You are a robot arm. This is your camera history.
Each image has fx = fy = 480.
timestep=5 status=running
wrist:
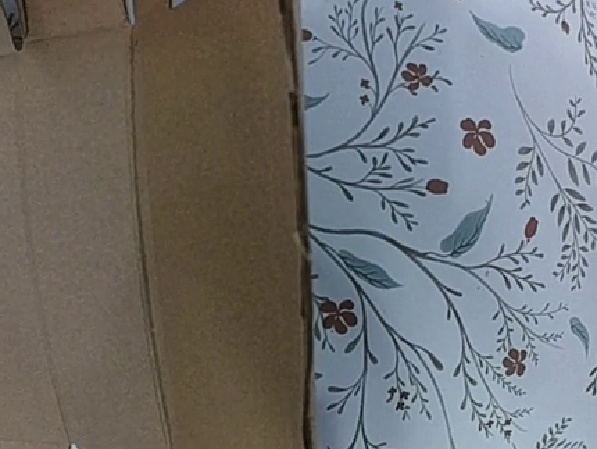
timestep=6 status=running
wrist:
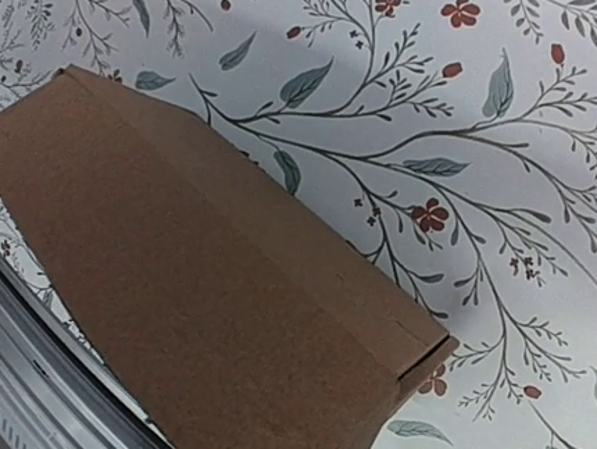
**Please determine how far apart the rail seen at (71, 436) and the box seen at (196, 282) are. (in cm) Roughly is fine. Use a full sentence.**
The rail seen at (71, 436) and the box seen at (196, 282) sit about 29 cm from each other.

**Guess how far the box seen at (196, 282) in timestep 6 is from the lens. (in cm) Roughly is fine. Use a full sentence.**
The camera sees the box seen at (196, 282) in timestep 6 at a depth of 11 cm.

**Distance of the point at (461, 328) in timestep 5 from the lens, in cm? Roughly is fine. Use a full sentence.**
The point at (461, 328) in timestep 5 lies at roughly 19 cm from the camera.

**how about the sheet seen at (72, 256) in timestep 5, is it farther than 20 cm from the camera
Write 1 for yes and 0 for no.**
0

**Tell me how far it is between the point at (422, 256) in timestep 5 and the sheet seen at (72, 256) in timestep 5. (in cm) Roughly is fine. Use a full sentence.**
The direct distance between the point at (422, 256) in timestep 5 and the sheet seen at (72, 256) in timestep 5 works out to 14 cm.

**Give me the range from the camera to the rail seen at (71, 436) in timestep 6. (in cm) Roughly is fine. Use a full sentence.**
Measured from the camera, the rail seen at (71, 436) in timestep 6 is 31 cm away.

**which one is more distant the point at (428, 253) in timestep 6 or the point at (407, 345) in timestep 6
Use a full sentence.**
Depth comparison of the point at (428, 253) in timestep 6 and the point at (407, 345) in timestep 6: the farther is the point at (428, 253) in timestep 6.

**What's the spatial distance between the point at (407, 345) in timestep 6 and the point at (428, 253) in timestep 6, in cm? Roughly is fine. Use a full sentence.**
The vector from the point at (407, 345) in timestep 6 to the point at (428, 253) in timestep 6 has a length of 8 cm.

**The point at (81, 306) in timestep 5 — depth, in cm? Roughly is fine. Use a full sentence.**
The distance between the camera and the point at (81, 306) in timestep 5 comes out to 17 cm.

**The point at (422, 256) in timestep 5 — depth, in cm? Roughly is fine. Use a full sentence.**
The z-distance from the camera to the point at (422, 256) in timestep 5 is 19 cm.

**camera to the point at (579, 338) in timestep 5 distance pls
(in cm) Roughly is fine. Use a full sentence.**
The z-distance from the camera to the point at (579, 338) in timestep 5 is 20 cm.

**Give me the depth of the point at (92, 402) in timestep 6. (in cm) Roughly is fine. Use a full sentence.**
Along the camera's viewing axis, the point at (92, 402) in timestep 6 is 30 cm out.

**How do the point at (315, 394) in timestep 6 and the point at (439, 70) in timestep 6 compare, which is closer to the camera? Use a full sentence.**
When the point at (315, 394) in timestep 6 and the point at (439, 70) in timestep 6 are compared by distance to the camera, the closer is the point at (315, 394) in timestep 6.

